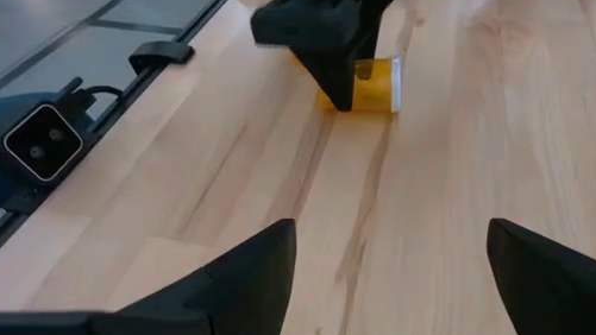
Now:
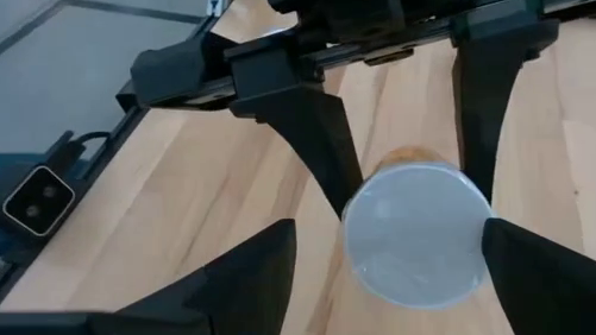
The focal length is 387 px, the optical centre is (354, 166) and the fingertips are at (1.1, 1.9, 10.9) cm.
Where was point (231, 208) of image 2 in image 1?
[249, 155]
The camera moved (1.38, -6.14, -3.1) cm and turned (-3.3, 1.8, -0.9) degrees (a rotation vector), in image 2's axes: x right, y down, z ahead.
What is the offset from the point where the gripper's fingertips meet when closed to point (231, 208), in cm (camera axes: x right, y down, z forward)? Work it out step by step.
Match in image 1: (249, 155)
Lens distortion: small
Corrected for the turn = (249, 155) rotated by (3.3, -1.8, 0.9) degrees = (236, 131)
Parallax in y = 131 - 208 = -77 px
Pixels from centre = 131 - 166 = -35 px
Depth = (focal length × move down - pixels from centre × move ahead) / parallax = (387 × (-6.14) - (-35) × (-3.1)) / (-77) = (-2376.18 - 108.5) / (-77) = -2484.68 / (-77) = 32.3 cm
Right of the camera = (x - centre x) × depth / focal length = (231 - 354) × 32.3 / 387 = -10.3 cm
Down from the camera = (y - centre y) × depth / focal length = (208 - 166) × 32.3 / 387 = 3.5 cm
Offset = (right, down, depth) - fingertips = (-10.3, 3.5, 32.3) - (1.1, 1.9, 10.9) = (-11.4, 1.6, 21.4) cm
Would closing now pinch that exact spot? no
